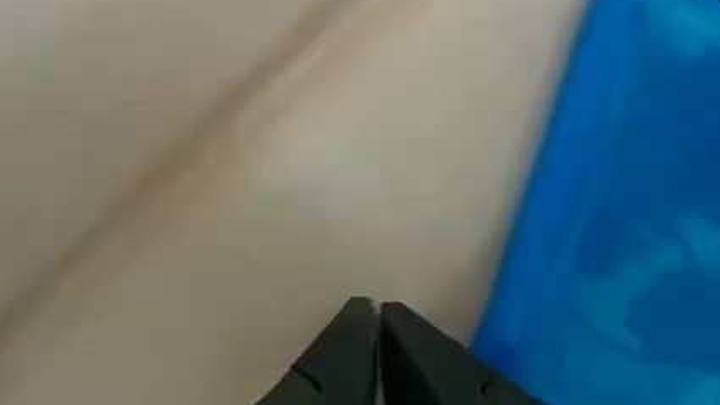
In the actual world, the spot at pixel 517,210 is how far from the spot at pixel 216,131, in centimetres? 6.0 cm
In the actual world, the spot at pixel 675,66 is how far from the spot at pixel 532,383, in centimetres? 7.0 cm
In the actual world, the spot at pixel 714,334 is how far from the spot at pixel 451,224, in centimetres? 6.2 cm
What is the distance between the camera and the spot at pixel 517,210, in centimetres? 11.1 cm
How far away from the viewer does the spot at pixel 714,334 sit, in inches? 4.7 in
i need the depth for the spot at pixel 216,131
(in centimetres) 9.7 cm
